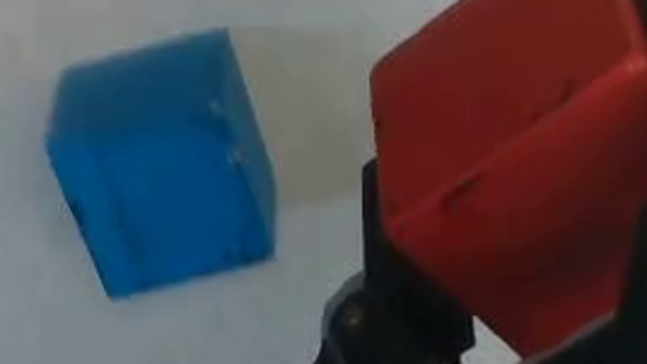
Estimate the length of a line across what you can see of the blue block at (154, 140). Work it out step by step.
Actual span ≈ 6.5 cm
Endpoints: (131, 54), (191, 275)
Apparent span = √((191 − 131)² + (275 − 54)²) = 229 px
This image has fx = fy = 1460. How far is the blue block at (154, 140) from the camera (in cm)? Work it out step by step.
Distance = focal length × actual span / apparent span = 1460 × 6.5 / 229 = 41.4 cm
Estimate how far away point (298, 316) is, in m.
0.471
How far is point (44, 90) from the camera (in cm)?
42.3
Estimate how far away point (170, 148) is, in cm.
37.9
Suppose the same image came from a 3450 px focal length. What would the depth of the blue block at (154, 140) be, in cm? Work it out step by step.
Distance = focal length × actual span / apparent span = 3450 × 6.5 / 229 = 97.9 cm
